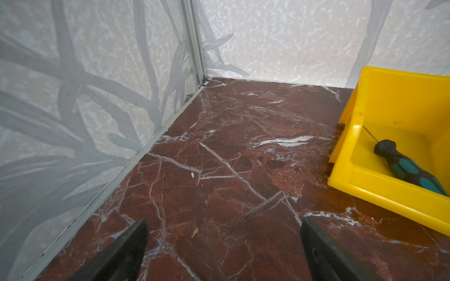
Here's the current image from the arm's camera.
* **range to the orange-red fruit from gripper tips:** Not visible.
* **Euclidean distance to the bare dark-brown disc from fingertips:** Not found.
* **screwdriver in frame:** Yep.
